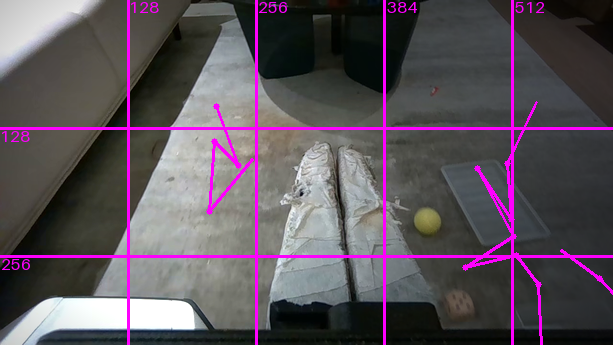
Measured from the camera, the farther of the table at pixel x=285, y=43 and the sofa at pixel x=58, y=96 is the table.
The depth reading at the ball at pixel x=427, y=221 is 0.78 m.
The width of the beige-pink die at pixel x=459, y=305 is 0.06 m.
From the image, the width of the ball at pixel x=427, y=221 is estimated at 0.07 m.
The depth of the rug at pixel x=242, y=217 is 0.88 m.
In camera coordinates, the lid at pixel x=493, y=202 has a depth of 0.86 m.
